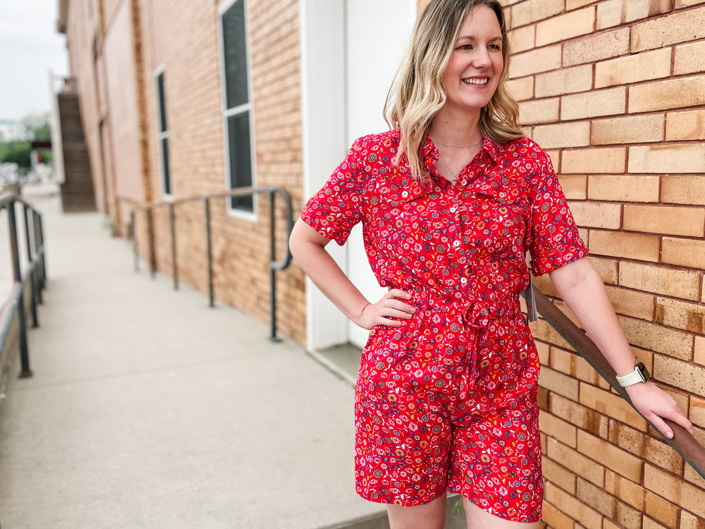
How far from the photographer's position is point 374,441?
1.51 metres

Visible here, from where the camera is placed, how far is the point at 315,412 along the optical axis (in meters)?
3.25

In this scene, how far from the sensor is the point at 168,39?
757 centimetres

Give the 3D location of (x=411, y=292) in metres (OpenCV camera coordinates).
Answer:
(0.14, 0.06, 1.47)

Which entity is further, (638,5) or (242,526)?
(242,526)

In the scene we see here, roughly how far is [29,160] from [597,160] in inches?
3508

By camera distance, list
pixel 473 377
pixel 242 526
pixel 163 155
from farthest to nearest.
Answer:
1. pixel 163 155
2. pixel 242 526
3. pixel 473 377

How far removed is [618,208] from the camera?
1749mm

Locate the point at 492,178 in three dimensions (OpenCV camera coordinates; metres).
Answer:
(0.31, -0.19, 1.44)

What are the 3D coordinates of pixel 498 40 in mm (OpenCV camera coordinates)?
(337, -514, 1481)

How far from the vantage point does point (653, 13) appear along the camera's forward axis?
1599mm

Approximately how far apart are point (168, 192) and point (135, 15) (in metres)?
2.65

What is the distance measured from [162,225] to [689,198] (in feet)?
26.6

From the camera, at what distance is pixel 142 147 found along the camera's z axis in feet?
32.2

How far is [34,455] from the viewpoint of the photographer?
2822 millimetres

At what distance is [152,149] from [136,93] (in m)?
0.88

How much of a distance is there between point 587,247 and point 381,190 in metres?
0.74

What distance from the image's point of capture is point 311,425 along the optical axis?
122 inches

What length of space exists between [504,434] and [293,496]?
123 cm

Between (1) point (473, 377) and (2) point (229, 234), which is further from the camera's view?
(2) point (229, 234)

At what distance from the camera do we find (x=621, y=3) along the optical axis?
5.54ft

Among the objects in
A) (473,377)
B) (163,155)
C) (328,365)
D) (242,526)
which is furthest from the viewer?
(163,155)

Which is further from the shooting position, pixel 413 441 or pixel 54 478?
pixel 54 478
